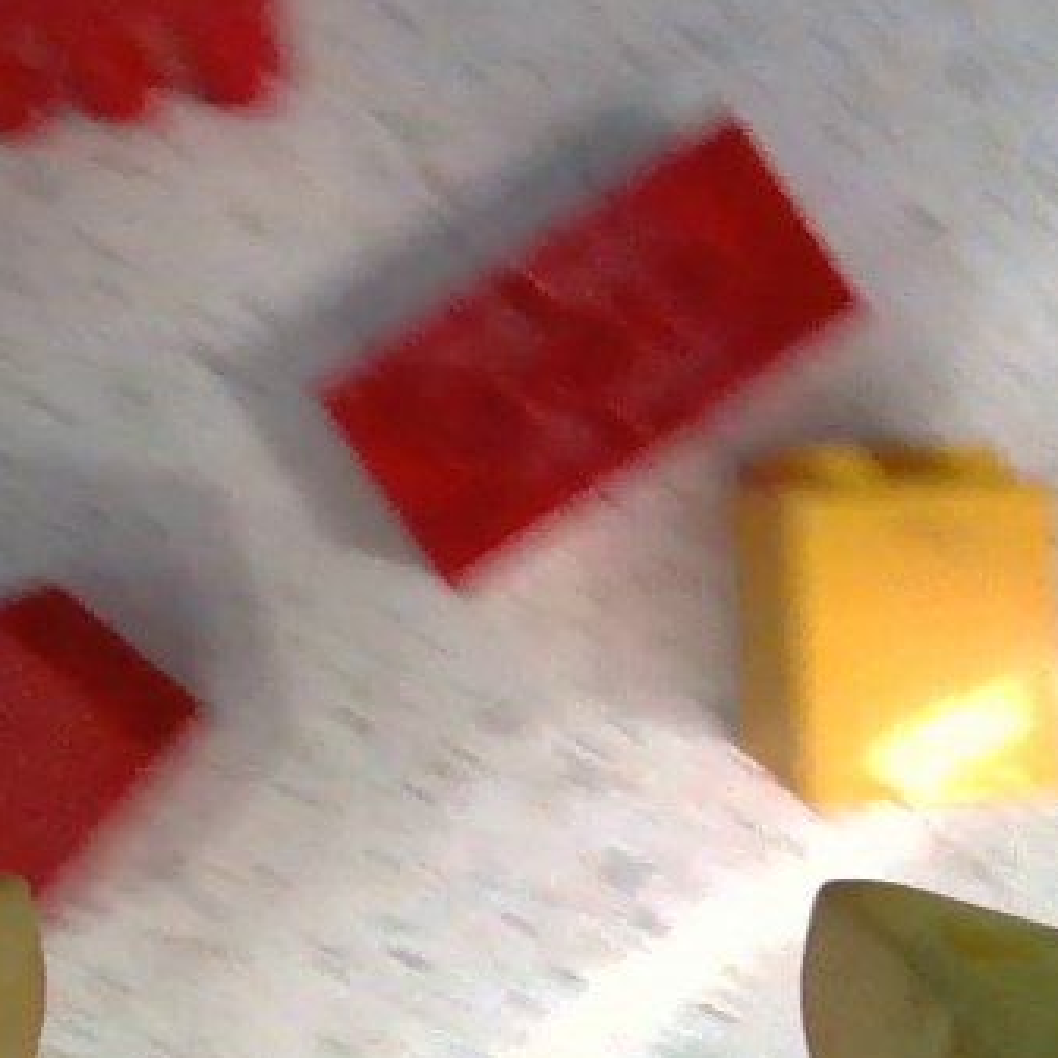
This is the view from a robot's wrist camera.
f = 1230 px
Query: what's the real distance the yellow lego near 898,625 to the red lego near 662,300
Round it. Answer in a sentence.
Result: I'd say 5 centimeters.
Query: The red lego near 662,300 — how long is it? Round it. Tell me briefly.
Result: Somewhere around 6 centimeters.
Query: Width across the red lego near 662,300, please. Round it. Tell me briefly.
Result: Maybe 3 centimeters.
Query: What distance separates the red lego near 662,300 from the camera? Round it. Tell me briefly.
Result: Close to 15 centimeters.
